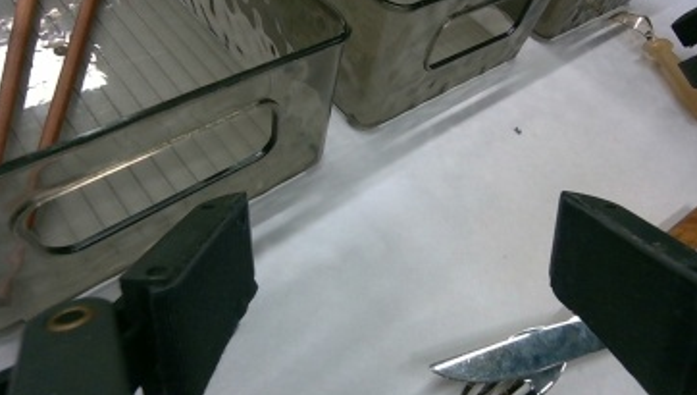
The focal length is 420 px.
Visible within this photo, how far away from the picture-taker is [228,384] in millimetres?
152

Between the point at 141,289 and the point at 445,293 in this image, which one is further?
the point at 445,293

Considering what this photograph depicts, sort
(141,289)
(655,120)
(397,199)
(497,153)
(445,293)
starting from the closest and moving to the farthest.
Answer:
(141,289) → (445,293) → (397,199) → (497,153) → (655,120)

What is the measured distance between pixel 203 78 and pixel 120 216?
0.291 ft

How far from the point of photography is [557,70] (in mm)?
291

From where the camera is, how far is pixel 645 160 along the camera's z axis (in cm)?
25.4

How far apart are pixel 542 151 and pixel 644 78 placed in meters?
0.142

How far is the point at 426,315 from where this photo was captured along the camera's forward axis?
6.98 inches

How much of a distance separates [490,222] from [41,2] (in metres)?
0.275

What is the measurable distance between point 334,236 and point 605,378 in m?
0.132

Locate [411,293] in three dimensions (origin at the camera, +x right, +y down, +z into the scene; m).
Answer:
(0.027, 0.042, 0.182)

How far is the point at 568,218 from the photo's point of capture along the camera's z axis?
0.290ft

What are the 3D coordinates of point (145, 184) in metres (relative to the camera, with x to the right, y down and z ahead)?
(-0.089, -0.006, 0.188)

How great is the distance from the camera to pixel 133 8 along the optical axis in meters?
0.249

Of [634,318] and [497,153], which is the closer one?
[634,318]

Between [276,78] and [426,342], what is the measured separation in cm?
11.8

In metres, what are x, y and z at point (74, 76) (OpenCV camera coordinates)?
(-0.135, -0.060, 0.210)

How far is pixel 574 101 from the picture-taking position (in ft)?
0.902

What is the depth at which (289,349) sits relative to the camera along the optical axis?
16.2 centimetres

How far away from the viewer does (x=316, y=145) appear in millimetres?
196

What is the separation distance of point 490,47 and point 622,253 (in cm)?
19.8

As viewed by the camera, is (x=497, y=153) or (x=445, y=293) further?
(x=497, y=153)

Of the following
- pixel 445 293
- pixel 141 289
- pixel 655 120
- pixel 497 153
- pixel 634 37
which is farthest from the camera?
pixel 634 37
